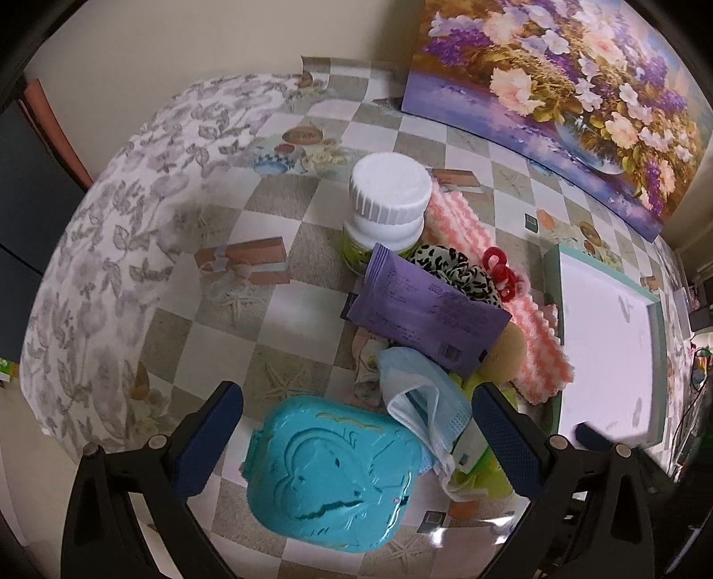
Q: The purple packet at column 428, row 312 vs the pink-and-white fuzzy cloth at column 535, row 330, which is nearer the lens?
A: the purple packet
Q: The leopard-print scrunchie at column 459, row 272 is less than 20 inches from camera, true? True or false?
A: true
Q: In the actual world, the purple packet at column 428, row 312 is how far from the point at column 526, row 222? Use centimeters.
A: roughly 21.3 centimeters
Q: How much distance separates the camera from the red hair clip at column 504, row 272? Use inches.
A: roughly 7.9 inches
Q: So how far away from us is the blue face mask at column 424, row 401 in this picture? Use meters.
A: roughly 0.135 meters
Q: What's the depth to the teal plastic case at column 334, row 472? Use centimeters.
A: roughly 11.1 centimeters
